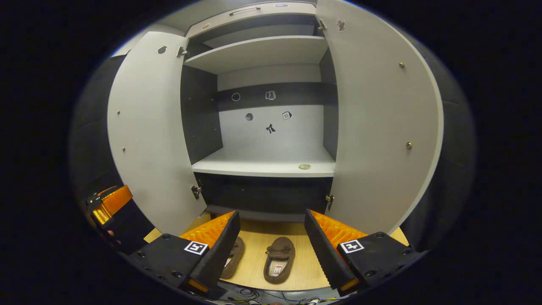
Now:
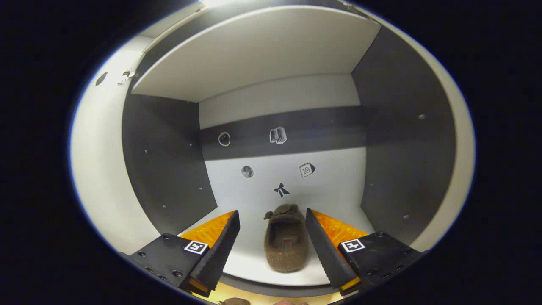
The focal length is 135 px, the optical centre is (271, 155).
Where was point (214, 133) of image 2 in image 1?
[228, 93]
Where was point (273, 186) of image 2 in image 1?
[265, 126]
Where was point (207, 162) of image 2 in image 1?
[220, 112]
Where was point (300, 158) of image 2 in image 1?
[283, 109]
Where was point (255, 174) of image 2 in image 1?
[254, 118]
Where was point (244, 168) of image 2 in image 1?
[247, 115]
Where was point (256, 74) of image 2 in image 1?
[261, 61]
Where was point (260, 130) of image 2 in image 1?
[259, 92]
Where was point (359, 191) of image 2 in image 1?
[320, 132]
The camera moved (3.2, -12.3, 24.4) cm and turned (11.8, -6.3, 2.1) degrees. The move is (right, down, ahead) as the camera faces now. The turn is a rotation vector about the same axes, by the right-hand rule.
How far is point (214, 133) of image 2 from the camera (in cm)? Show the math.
Match in image 1: (228, 93)
Lens distortion: too large to triangulate
Depth by eye: about 39.3 cm
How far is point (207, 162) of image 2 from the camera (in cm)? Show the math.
Match in image 1: (220, 112)
Lens distortion: too large to triangulate
Depth by eye: about 41.6 cm
